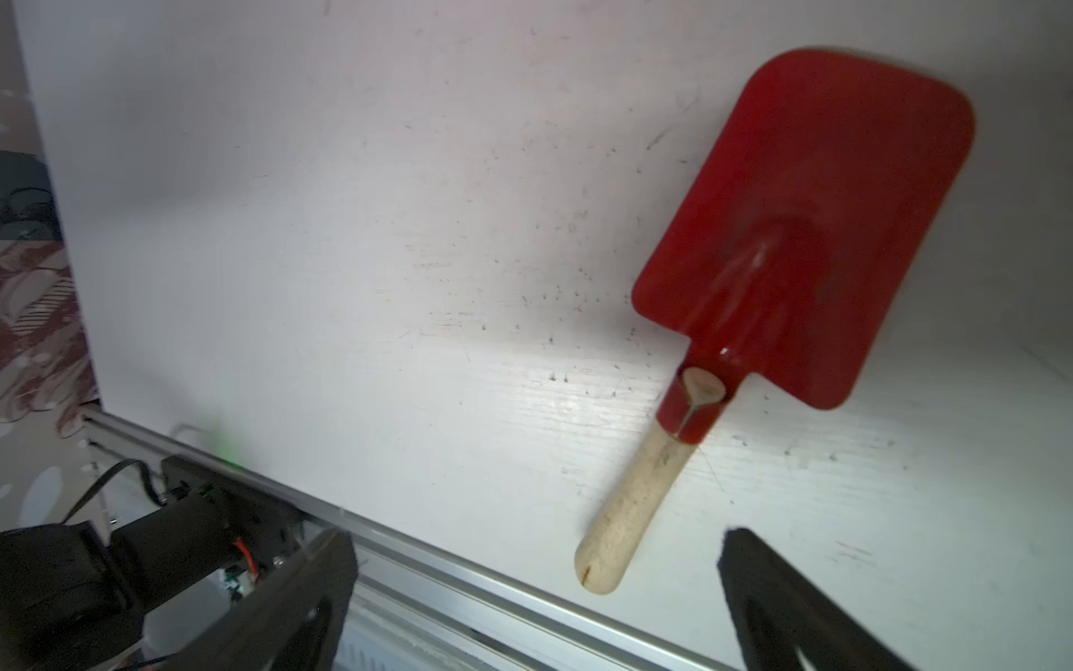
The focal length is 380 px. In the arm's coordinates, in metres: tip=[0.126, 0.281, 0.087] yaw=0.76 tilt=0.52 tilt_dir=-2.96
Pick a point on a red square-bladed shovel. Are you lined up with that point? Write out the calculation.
Red square-bladed shovel: pixel (813, 221)
Going straight down, the gripper lands at: (619, 422)
Error right in the picture ≈ 0.058 m
Error up in the picture ≈ 0.077 m
Picture right, in the arm's axes = (cos(yaw), sin(yaw)) = (cos(0.76), sin(0.76)) = (0.725, 0.689)
Picture up, in the arm's axes = (-sin(yaw), cos(yaw)) = (-0.689, 0.725)
Move = error right · picture right + error up · picture up = 0.058 · (0.725, 0.689) + 0.077 · (-0.689, 0.725) = (-0.011, 0.096) m
Target = tip + move = (0.126, 0.281) + (-0.011, 0.096) = (0.115, 0.377) m
Distance to move = √((-0.011)² + 0.096²) = 0.097 m
Lined up (within 0.02 m)? 0.097 ≥ 0.02, so no
